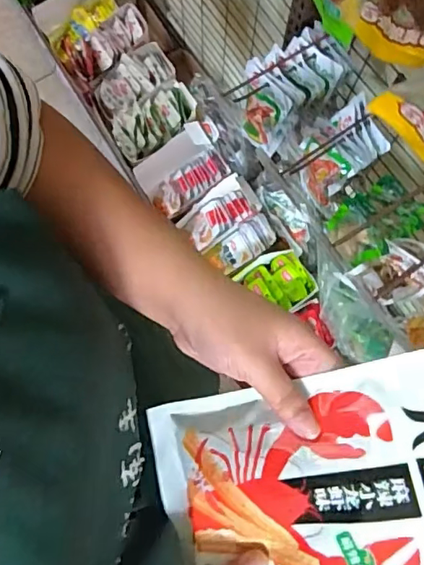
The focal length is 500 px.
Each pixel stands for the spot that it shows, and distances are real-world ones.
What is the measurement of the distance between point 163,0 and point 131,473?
123.7 centimetres

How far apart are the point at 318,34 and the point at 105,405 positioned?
56.2cm

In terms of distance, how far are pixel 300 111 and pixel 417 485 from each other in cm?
54.1

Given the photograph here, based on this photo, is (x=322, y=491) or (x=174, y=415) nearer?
(x=322, y=491)

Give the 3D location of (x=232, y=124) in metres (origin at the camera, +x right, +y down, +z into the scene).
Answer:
(0.050, -0.375, 1.111)

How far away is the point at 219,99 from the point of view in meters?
1.094

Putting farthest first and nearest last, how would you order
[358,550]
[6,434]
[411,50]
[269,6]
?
[269,6] → [411,50] → [358,550] → [6,434]

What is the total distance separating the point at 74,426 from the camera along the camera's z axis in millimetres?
247

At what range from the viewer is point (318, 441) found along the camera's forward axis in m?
0.306

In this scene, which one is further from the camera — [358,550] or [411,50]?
[411,50]

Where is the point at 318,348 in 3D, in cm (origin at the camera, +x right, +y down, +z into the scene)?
(6.5, 3.6, 31.6)

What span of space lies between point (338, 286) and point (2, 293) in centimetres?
84.7

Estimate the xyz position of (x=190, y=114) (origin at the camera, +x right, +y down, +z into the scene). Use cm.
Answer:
(-4.9, -39.6, 110.3)

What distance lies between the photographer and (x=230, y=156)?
108.7 cm

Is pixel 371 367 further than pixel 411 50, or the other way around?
pixel 411 50

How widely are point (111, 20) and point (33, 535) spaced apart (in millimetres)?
1150

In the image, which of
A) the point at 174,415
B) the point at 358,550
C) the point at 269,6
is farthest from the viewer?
the point at 269,6

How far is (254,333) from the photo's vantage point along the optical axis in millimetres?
311

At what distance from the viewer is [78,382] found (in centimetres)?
25.4

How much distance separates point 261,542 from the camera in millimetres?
320

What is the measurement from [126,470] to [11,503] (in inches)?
3.69

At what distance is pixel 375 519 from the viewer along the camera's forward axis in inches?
11.24

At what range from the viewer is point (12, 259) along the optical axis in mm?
229
